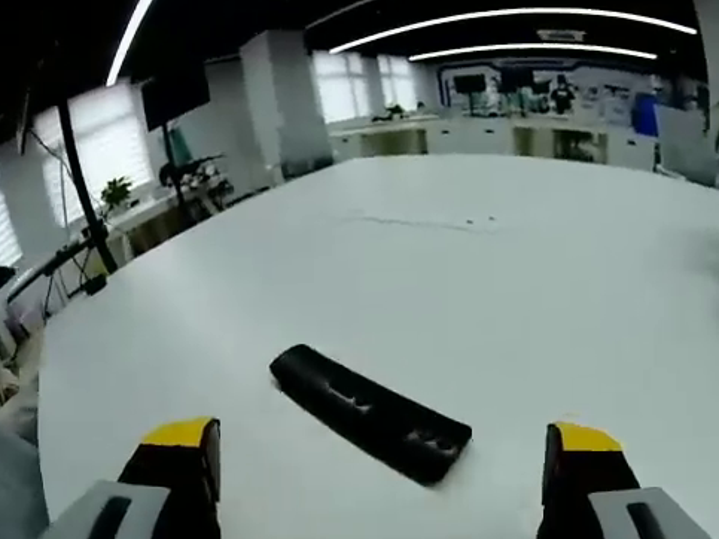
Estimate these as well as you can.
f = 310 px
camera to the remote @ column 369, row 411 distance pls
Estimated at 17.2 cm.
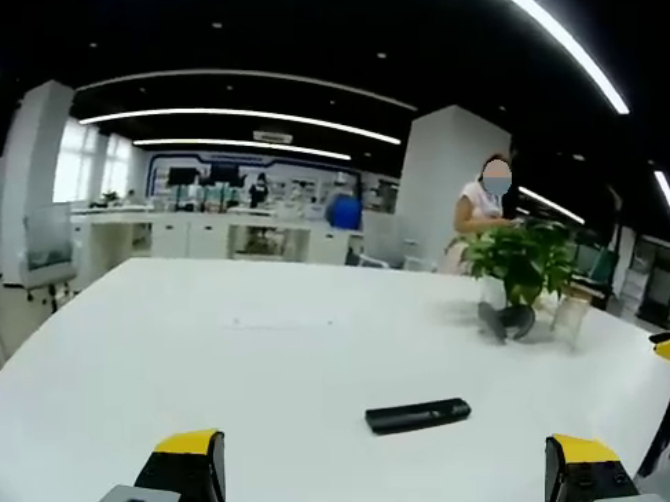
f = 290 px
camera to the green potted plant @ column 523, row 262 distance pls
Estimated at 63.2 cm.
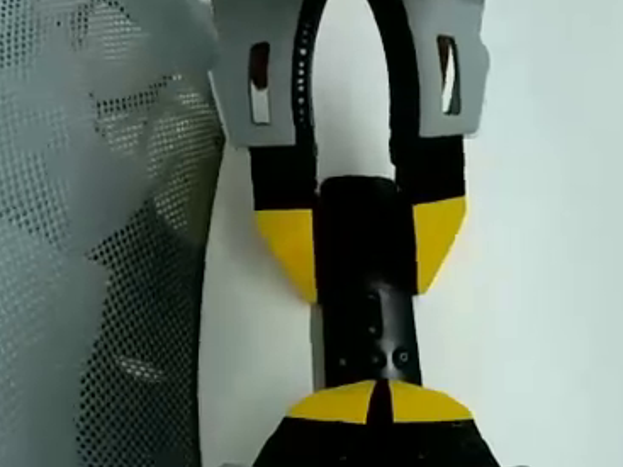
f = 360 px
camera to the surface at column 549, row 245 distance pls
Estimated at 16.1 cm.
